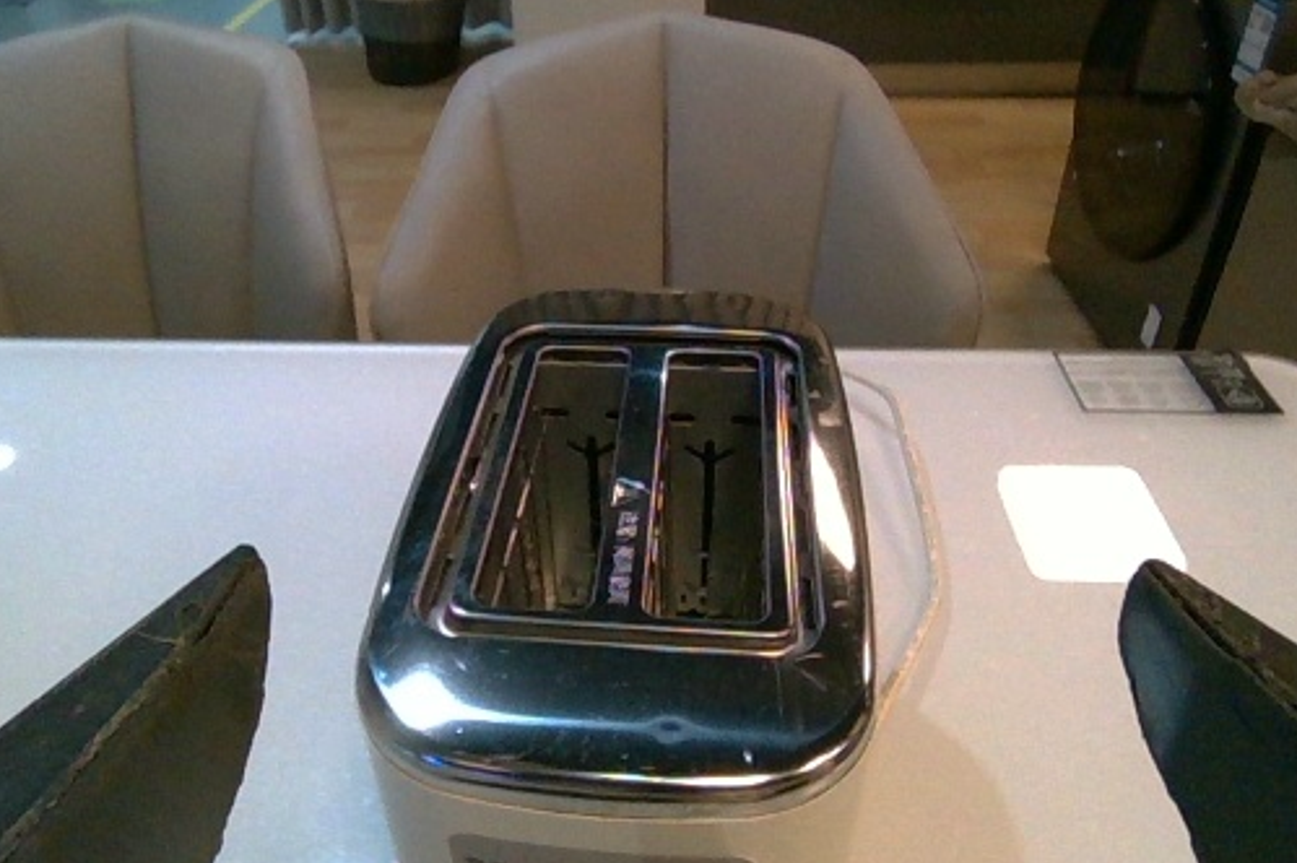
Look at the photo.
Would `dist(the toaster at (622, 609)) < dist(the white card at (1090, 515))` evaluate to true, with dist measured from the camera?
yes
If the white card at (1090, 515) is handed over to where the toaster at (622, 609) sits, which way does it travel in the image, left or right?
left
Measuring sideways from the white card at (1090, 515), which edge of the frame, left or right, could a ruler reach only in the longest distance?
left
